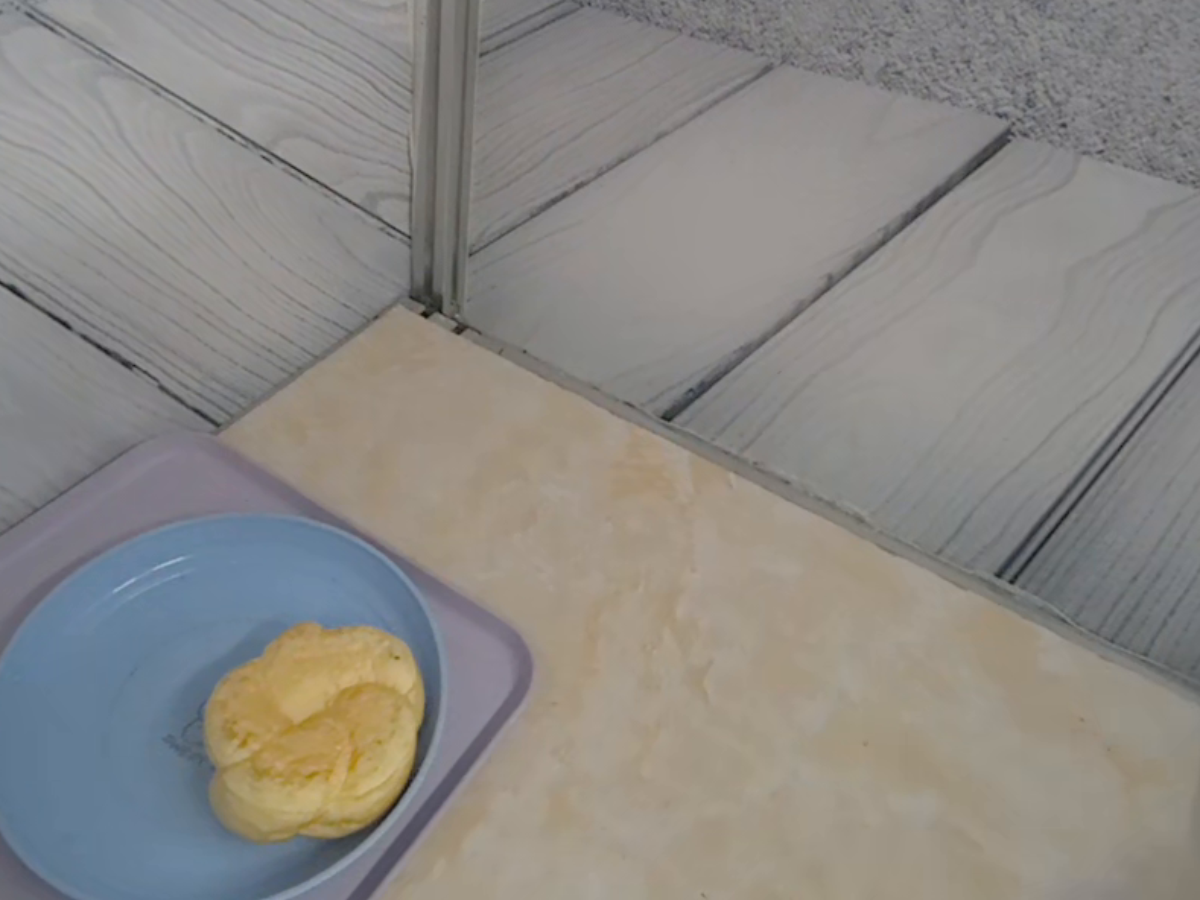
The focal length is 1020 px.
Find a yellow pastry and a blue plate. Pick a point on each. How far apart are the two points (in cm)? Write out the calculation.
Yellow pastry: pixel (320, 707), depth ≈ 42.8 cm
Blue plate: pixel (96, 771), depth ≈ 42.8 cm
Offset across the image ≈ 9.7 cm
Depth offset = 42.8 − 42.8 = 0.0 cm
Straight-line distance = √(offset across the image² + depth offset²) = √(9.7² + 0.0²) = 9.7 cm
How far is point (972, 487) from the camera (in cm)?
60.2
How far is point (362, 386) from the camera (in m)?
0.631
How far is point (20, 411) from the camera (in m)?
0.557
